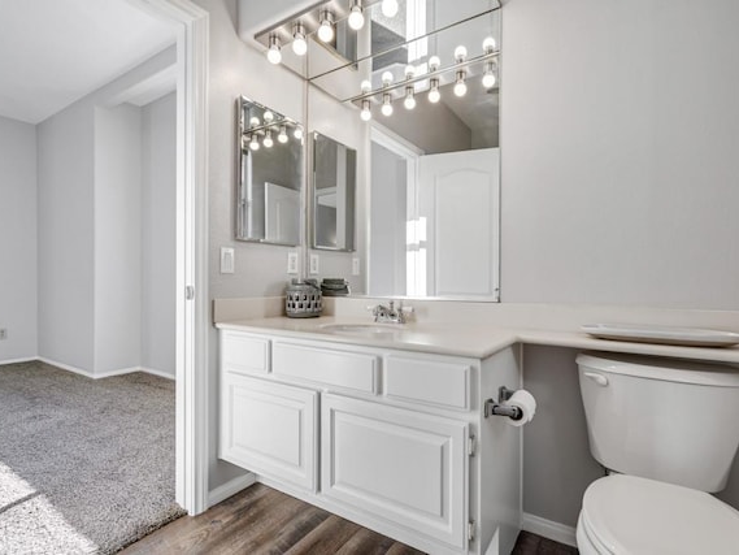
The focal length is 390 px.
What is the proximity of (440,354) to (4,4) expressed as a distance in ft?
11.1

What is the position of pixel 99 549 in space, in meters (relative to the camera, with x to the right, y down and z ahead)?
(-0.94, 0.95, 1.39)

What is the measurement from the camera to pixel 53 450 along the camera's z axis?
7.06 feet

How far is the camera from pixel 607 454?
1.19 metres

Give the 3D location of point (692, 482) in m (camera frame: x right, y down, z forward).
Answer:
(0.89, 0.56, 1.06)

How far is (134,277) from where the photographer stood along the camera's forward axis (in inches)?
150

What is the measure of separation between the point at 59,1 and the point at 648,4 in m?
3.14

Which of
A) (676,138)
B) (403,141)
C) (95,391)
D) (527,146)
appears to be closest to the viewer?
(676,138)

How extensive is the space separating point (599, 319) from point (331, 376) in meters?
0.96

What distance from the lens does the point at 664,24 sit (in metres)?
1.27

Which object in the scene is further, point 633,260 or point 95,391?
point 95,391

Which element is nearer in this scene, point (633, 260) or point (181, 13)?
point (633, 260)

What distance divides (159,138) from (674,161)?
154 inches

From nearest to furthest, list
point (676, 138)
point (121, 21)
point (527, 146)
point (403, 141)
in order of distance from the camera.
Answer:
1. point (676, 138)
2. point (527, 146)
3. point (403, 141)
4. point (121, 21)

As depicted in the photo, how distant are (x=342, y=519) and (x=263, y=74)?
2040 mm

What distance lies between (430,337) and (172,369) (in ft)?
10.0

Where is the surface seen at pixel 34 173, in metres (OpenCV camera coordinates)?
(-3.59, -1.11, 4.27)

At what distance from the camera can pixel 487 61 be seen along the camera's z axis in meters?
1.62

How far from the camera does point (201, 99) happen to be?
164 cm

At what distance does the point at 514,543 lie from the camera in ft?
4.70

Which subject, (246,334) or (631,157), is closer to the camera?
(631,157)

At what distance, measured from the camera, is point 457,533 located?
3.65 feet

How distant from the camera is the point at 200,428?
1.65 meters
